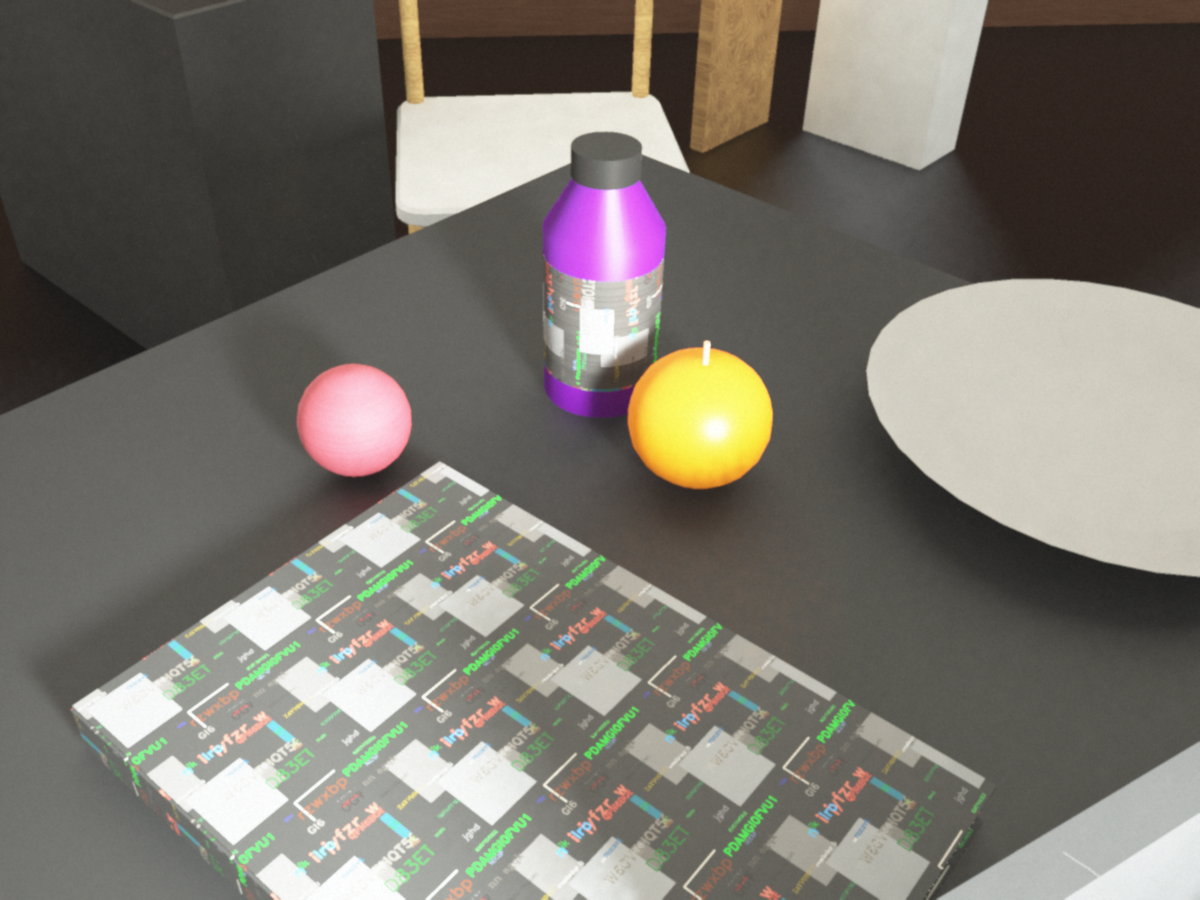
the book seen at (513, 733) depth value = 37 centimetres
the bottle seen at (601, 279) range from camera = 49 centimetres
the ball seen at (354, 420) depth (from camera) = 47 centimetres
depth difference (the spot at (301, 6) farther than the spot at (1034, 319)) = 110 centimetres
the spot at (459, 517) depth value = 45 centimetres
